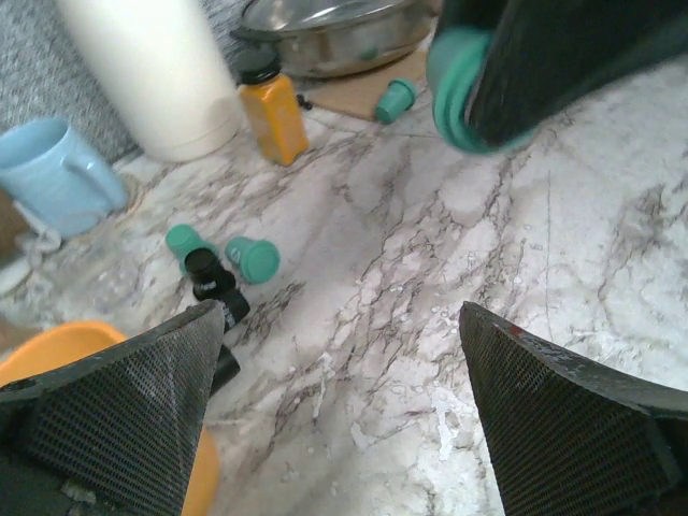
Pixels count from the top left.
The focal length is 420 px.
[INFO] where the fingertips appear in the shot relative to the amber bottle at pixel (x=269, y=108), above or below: below
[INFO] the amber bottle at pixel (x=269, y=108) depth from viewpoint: 398 millimetres
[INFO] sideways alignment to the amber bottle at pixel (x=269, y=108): 64 millimetres to the left
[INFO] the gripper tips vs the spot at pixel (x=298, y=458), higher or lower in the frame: higher
